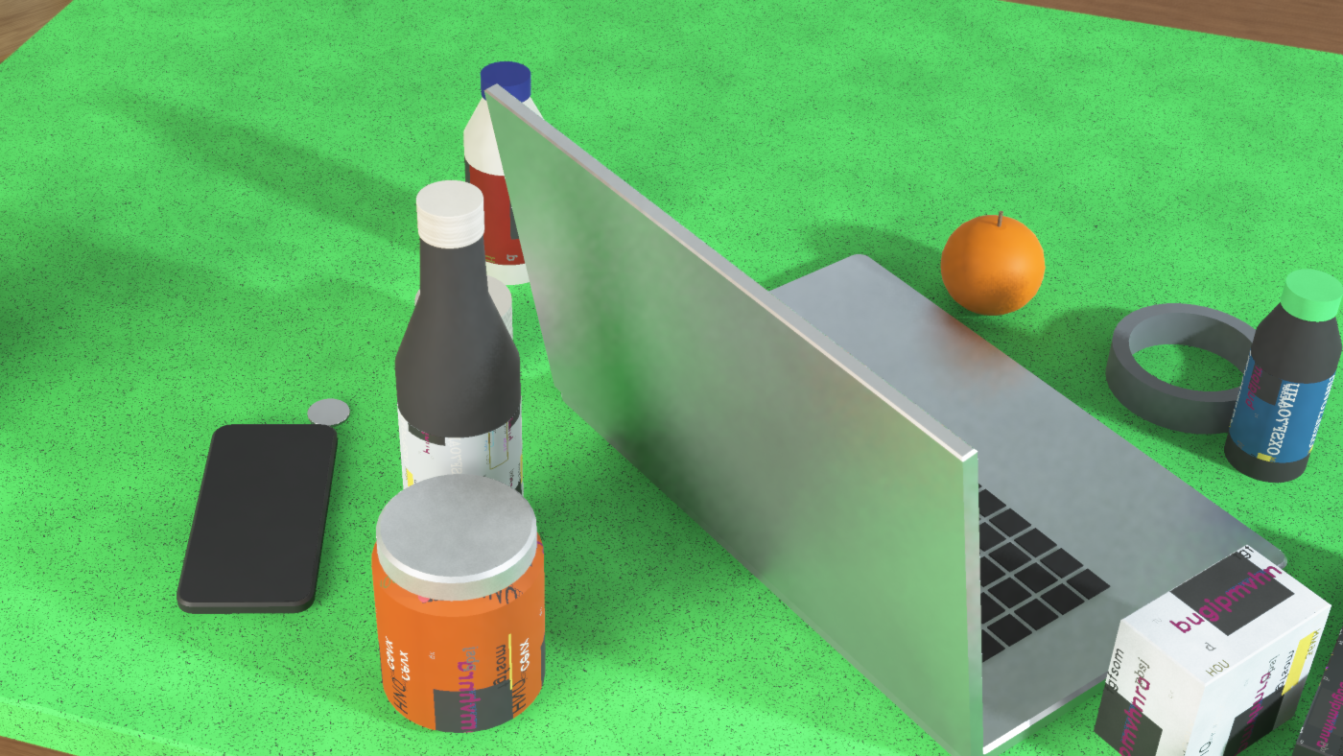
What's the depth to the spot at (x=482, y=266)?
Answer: Roughly 89.5 cm.
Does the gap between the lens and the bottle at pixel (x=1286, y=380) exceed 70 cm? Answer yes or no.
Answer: Yes.
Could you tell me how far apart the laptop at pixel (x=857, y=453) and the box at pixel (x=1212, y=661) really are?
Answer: Roughly 19.2 cm.
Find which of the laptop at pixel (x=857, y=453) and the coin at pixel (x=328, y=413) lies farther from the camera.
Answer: The coin.
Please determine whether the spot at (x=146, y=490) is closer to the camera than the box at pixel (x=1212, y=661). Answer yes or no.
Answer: No.
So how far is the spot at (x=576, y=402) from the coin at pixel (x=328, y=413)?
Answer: Roughly 14.2 cm.
